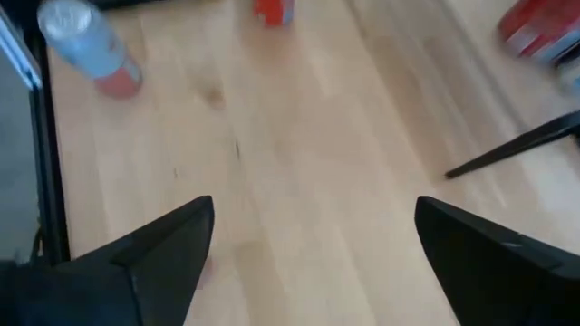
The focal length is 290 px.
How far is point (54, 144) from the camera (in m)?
0.401
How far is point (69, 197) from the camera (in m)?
0.381
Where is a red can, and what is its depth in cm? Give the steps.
Location: (278, 18)
Edges: (255, 13), (293, 13)
Apparent size = 293 - 255 = 38 px
Actual size: about 5.9 cm
Distance from the camera = focal length * actual size / apparent size = 290 * 5.9 / 38 = 45.0 cm
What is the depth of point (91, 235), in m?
0.367
